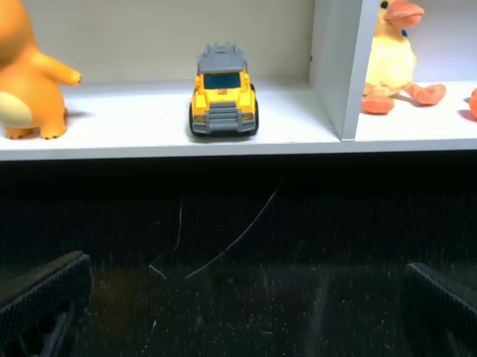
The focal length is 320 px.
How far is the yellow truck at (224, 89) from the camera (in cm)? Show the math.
Actual size ≈ 5.3 cm
Edges: (195, 90), (255, 89)
Size in pixels = √((255 - 195)² + (90 - 89)²) = 60 px
Depth = focal length × actual size / size in pixels = 320 × 5.3 / 60 = 28.3 cm
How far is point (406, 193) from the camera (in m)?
0.369
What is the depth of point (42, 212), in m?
0.375
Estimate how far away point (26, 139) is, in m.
0.324
